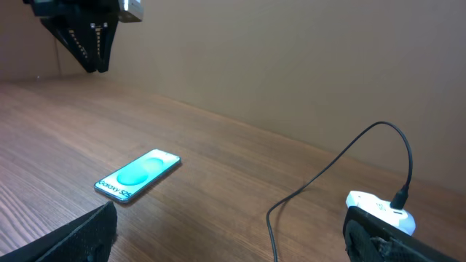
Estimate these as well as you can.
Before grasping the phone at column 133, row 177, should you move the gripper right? No
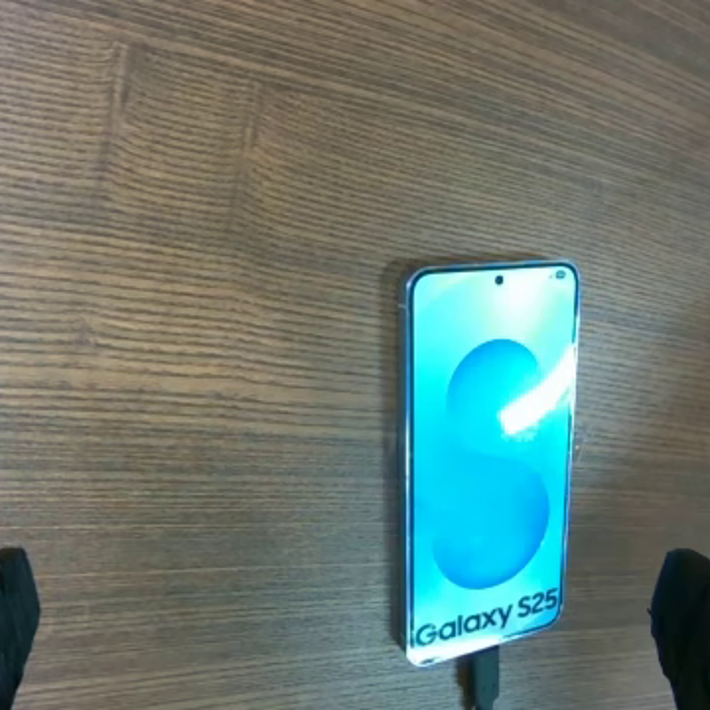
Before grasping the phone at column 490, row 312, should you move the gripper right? Yes
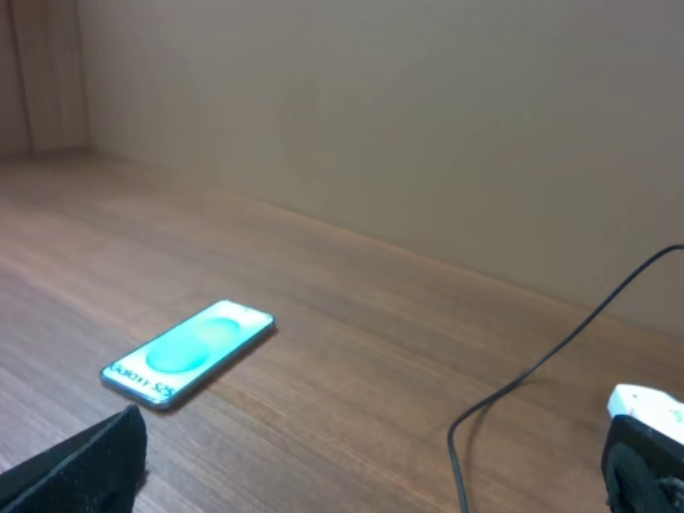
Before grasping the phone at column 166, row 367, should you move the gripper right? No
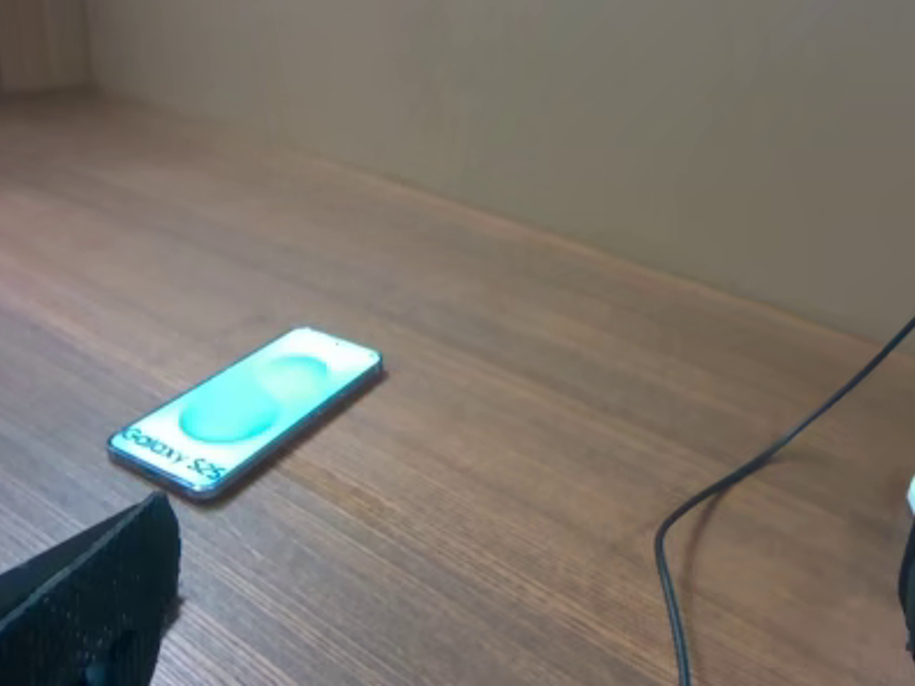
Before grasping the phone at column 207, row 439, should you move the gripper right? No
